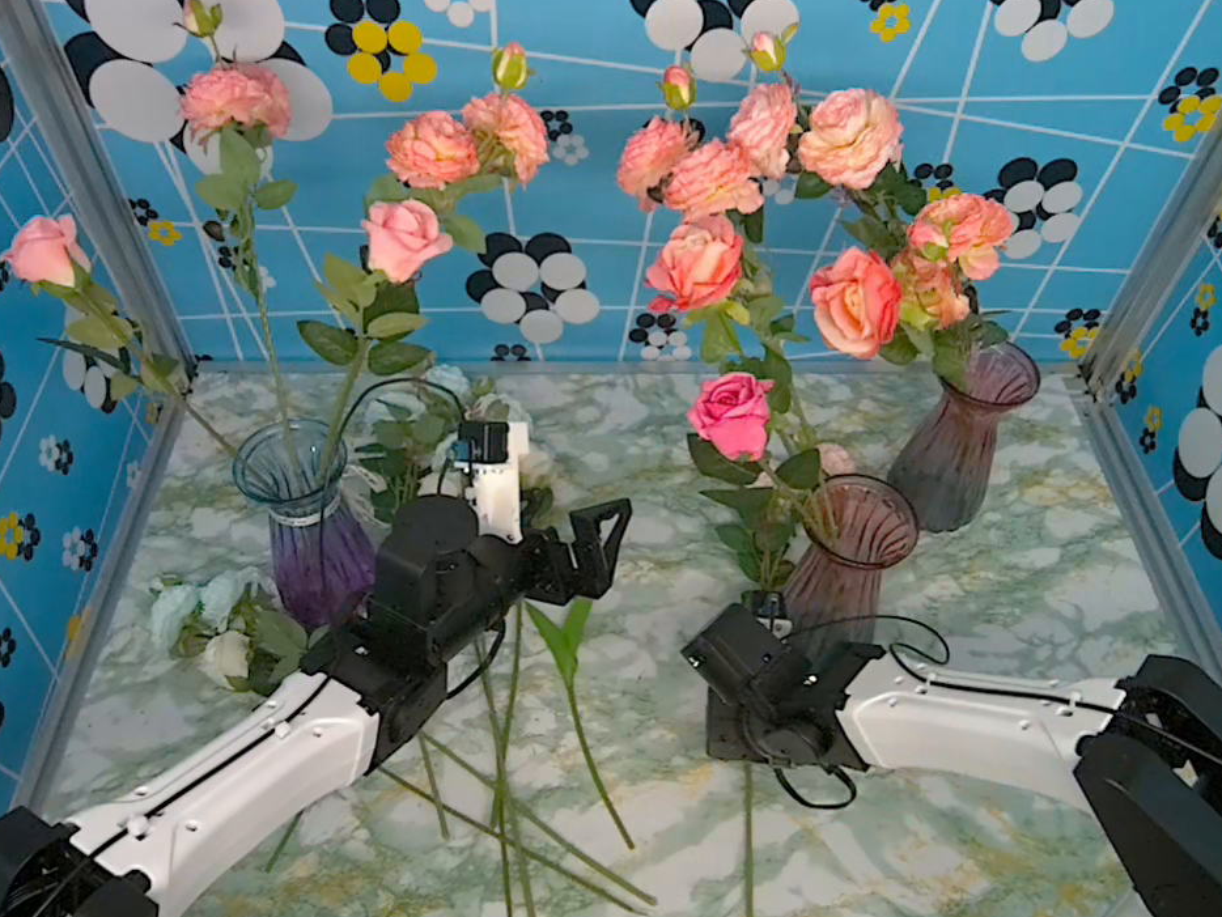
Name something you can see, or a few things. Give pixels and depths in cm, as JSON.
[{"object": "pink peony flower stem", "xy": [767, 127], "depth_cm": 74.7}, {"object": "single pink rose stem", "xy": [856, 294], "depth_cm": 68.7}]
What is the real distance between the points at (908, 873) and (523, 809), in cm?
34.2
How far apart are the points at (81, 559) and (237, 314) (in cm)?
34.8
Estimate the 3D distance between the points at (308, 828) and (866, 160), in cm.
74.4
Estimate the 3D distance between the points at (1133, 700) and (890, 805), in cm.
42.4
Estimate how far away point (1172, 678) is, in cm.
49.6
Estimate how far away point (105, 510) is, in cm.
110.6
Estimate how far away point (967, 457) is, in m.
0.995
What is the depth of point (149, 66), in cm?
95.5
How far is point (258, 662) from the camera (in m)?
0.928
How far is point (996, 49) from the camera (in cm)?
94.4
